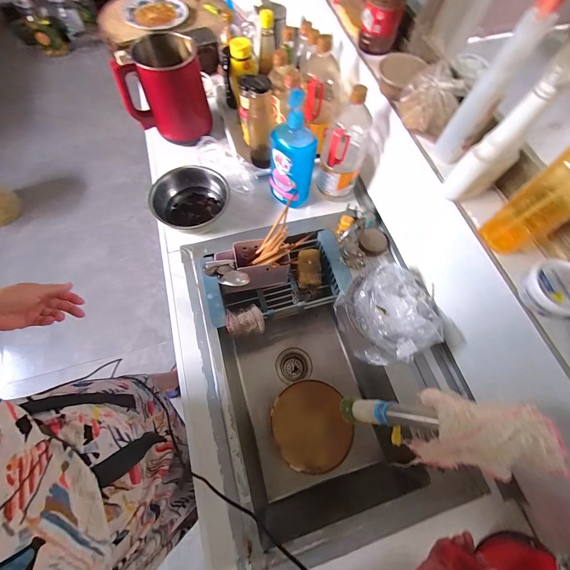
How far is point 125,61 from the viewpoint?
0.70 m

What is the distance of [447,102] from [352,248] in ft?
1.15

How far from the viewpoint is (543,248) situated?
48.0 cm

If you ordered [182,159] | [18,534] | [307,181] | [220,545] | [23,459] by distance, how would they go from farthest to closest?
[182,159] > [307,181] > [220,545] > [23,459] > [18,534]

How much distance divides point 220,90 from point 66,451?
43.68 inches

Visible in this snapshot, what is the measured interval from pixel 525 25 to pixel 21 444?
75.9 centimetres

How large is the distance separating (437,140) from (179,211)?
0.65m

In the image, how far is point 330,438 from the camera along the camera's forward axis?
0.72 m

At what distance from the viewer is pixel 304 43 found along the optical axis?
778 millimetres

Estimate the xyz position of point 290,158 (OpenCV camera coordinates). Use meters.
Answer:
(0.013, -0.313, 0.689)

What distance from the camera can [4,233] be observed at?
5.849ft

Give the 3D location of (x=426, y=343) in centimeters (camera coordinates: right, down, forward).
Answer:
(29.1, 12.0, 57.1)

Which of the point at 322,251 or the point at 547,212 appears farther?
the point at 322,251

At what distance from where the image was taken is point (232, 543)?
517 millimetres

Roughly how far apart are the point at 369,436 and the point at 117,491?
2.123ft

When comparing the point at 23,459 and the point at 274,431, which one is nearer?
the point at 23,459

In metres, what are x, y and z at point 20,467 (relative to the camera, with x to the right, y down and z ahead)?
(-0.238, 0.164, 0.249)

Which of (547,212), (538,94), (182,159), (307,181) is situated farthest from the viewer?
(182,159)

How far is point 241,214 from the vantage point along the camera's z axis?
79.7 cm

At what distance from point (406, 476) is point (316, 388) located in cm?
27.7

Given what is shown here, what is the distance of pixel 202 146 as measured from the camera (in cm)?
88.8

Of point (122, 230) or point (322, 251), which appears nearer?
point (322, 251)

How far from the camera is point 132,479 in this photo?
38.7 cm
